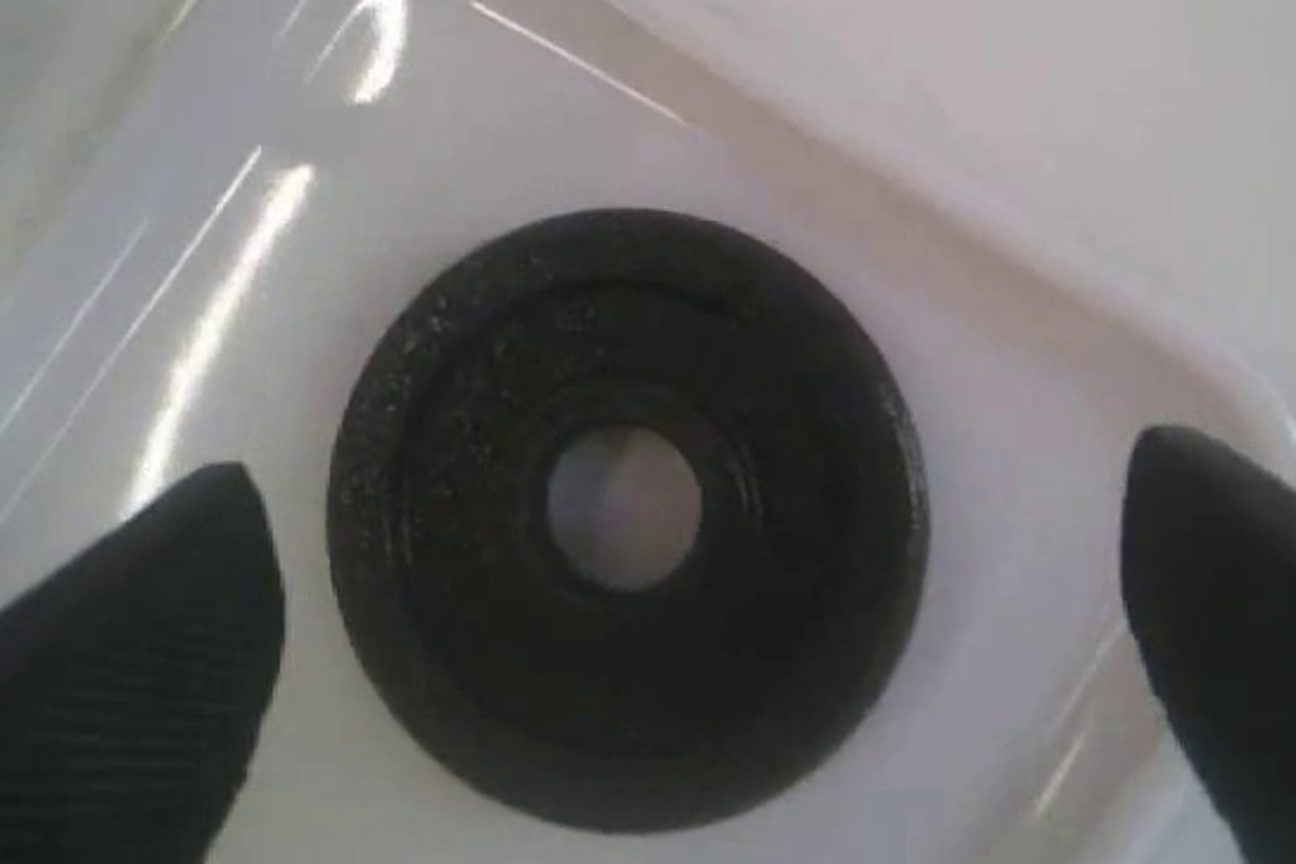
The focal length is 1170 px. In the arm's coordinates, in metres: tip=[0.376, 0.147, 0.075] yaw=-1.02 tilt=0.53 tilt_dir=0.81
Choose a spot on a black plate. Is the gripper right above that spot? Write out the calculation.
Black plate: pixel (796, 573)
Spot straight below the gripper: (721, 551)
Offset right in the image ≈ 0.011 m
Offset up in the image ≈ -0.002 m
Image right, in the arm's axes = (cos(yaw), sin(yaw)) = (cos(-1.02), sin(-1.02)) = (0.523, -0.852)
Image up, in the arm's axes = (-sin(yaw), cos(yaw)) = (0.852, 0.523)
Move = offset right × image right + offset up × image up = 0.011 × (0.523, -0.852) + (-0.002) × (0.852, 0.523) = (0.004, -0.010) m
Target = tip + move = (0.376, 0.147) + (0.004, -0.010) = (0.380, 0.137) m
Distance to move = √(0.004² + (-0.010)²) = 0.011 m
Lined up (within 0.02 m)? 0.011 < 0.02, so yes
